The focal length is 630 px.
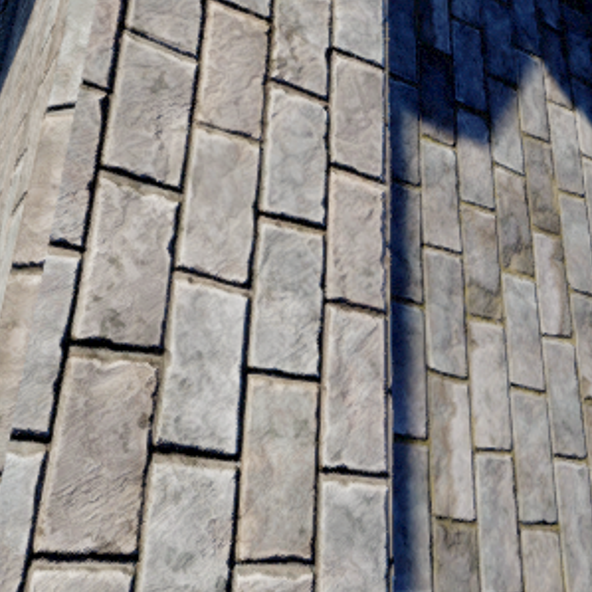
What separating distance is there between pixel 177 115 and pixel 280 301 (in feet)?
1.68

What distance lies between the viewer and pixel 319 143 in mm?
1702

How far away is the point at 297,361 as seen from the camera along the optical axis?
5.05 feet

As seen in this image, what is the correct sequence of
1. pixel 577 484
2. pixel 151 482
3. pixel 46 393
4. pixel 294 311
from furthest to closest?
pixel 577 484 > pixel 294 311 > pixel 151 482 > pixel 46 393

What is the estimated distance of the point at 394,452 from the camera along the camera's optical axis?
9.77 ft

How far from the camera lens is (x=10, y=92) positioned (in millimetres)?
2478

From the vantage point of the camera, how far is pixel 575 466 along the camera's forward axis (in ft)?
11.9

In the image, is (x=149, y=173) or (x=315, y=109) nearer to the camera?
(x=149, y=173)

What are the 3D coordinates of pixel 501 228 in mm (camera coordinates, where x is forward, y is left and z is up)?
(3733, -1140, 407)

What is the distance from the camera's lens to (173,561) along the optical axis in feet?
4.24

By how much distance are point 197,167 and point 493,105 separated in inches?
117

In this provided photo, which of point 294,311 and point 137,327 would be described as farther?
point 294,311

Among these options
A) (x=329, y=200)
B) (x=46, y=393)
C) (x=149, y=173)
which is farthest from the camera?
(x=329, y=200)

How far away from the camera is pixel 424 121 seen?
3542 millimetres

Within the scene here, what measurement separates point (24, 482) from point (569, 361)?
328cm

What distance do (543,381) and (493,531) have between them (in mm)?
862

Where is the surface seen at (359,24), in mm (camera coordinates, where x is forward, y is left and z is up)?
(1881, -189, 835)

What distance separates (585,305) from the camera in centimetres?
398

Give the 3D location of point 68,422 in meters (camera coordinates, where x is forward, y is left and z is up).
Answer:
(1.21, 0.44, -0.24)

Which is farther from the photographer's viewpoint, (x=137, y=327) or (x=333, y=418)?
(x=333, y=418)

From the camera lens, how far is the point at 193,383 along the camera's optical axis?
4.52 feet

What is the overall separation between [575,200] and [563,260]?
45 cm

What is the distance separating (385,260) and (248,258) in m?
0.43
